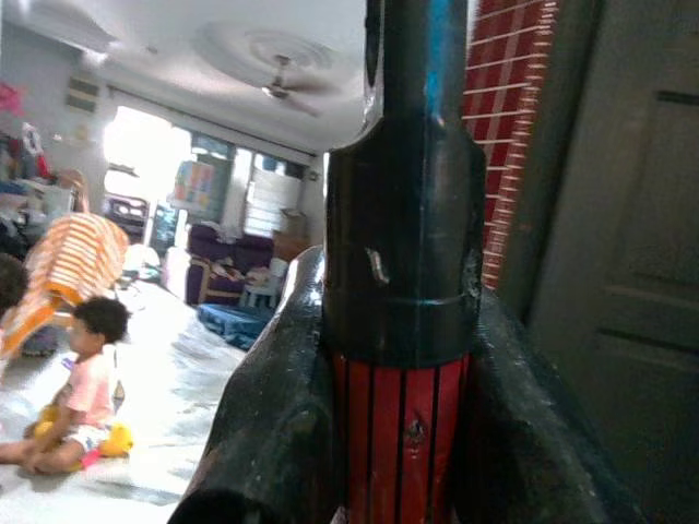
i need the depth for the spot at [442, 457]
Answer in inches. 2.5
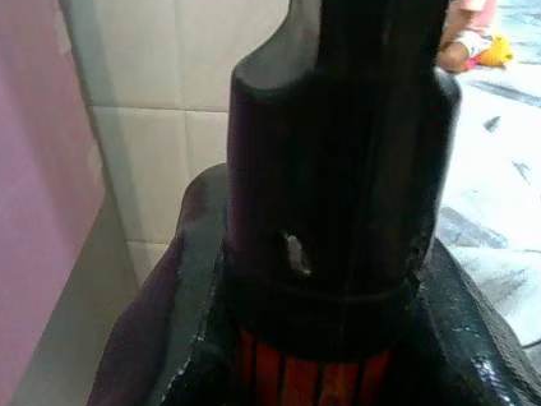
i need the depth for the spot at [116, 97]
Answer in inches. 24.6
